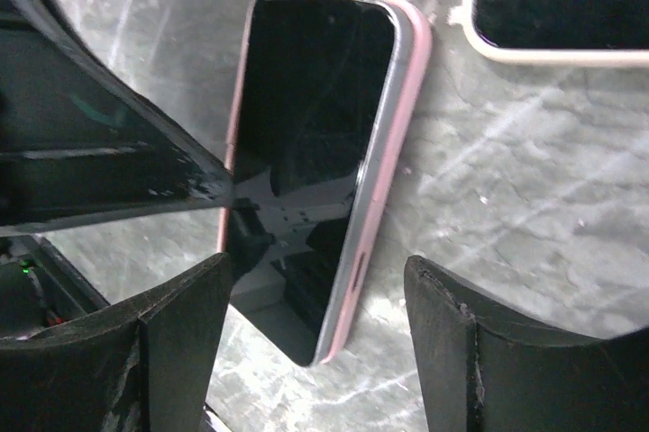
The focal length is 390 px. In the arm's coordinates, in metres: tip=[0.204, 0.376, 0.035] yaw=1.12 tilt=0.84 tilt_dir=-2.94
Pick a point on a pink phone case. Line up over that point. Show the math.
Pink phone case: pixel (390, 162)
Where the gripper would land: (326, 259)
Offset right in the image ≈ 0.022 m
Offset up in the image ≈ 0.039 m
Image right, in the arm's axes = (cos(yaw), sin(yaw)) = (cos(1.12), sin(1.12)) = (0.436, 0.900)
Image up, in the arm's axes = (-sin(yaw), cos(yaw)) = (-0.900, 0.436)
Move = offset right × image right + offset up × image up = 0.022 × (0.436, 0.900) + 0.039 × (-0.900, 0.436) = (-0.026, 0.037) m
New position = tip + move = (0.204, 0.376) + (-0.026, 0.037) = (0.178, 0.413) m
Distance to move = √((-0.026)² + 0.037²) = 0.045 m
Lined up to begin with (within 0.02 m)? 0.045 ≥ 0.02, so no
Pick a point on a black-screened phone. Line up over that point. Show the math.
Black-screened phone: pixel (314, 117)
Where the gripper would land: (326, 259)
Offset right in the image ≈ -0.003 m
Offset up in the image ≈ 0.054 m
Image right, in the arm's axes = (cos(yaw), sin(yaw)) = (cos(1.12), sin(1.12)) = (0.436, 0.900)
Image up, in the arm's axes = (-sin(yaw), cos(yaw)) = (-0.900, 0.436)
Move = offset right × image right + offset up × image up = -0.003 × (0.436, 0.900) + 0.054 × (-0.900, 0.436) = (-0.050, 0.021) m
New position = tip + move = (0.204, 0.376) + (-0.050, 0.021) = (0.154, 0.397) m
Distance to move = √((-0.050)² + 0.021²) = 0.054 m
Lined up to begin with (within 0.02 m)? 0.054 ≥ 0.02, so no
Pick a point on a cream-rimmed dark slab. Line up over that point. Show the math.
Cream-rimmed dark slab: pixel (589, 22)
Where the gripper would land: (326, 259)
Offset right in the image ≈ 0.077 m
Offset up in the image ≈ 0.077 m
Image right, in the arm's axes = (cos(yaw), sin(yaw)) = (cos(1.12), sin(1.12)) = (0.436, 0.900)
Image up, in the arm's axes = (-sin(yaw), cos(yaw)) = (-0.900, 0.436)
Move = offset right × image right + offset up × image up = 0.077 × (0.436, 0.900) + 0.077 × (-0.900, 0.436) = (-0.036, 0.103) m
New position = tip + move = (0.204, 0.376) + (-0.036, 0.103) = (0.168, 0.479) m
Distance to move = √((-0.036)² + 0.103²) = 0.109 m
Lined up to begin with (within 0.02 m)? 0.109 ≥ 0.02, so no
